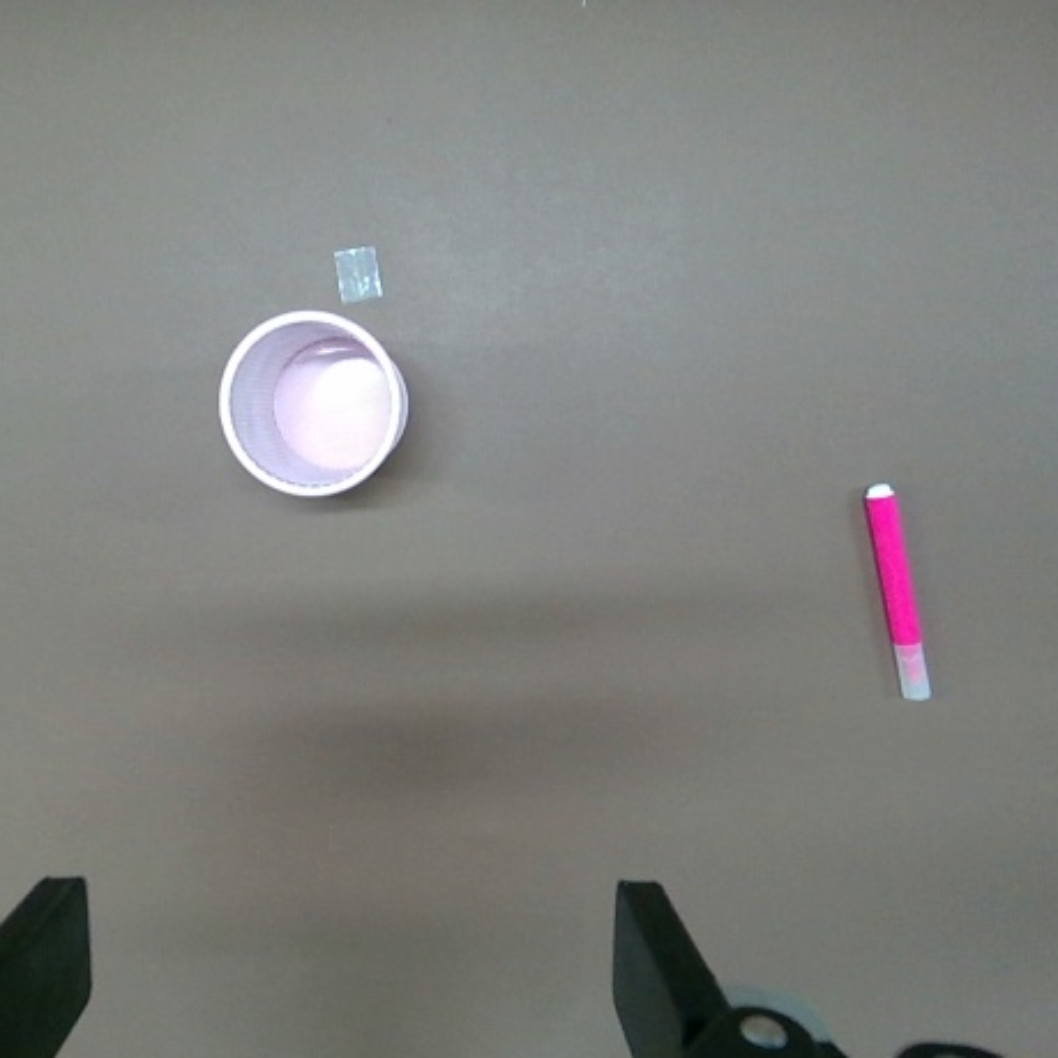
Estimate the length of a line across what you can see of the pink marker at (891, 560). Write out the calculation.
True span ≈ 13.4 cm
Endpoints: (878, 484), (916, 700)
Apparent span = √((916 − 878)² + (700 − 484)²) = 219 px
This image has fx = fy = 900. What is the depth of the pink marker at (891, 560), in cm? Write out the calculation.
Depth = focal length × true span / apparent span = 900 × 13.4 / 219 = 55.1 cm
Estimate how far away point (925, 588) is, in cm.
52.8
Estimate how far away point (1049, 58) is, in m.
0.477
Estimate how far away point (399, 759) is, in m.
0.566
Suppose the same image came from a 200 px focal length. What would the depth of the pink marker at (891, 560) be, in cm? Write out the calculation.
Depth = focal length × true span / apparent span = 200 × 13.4 / 219 = 12.2 cm
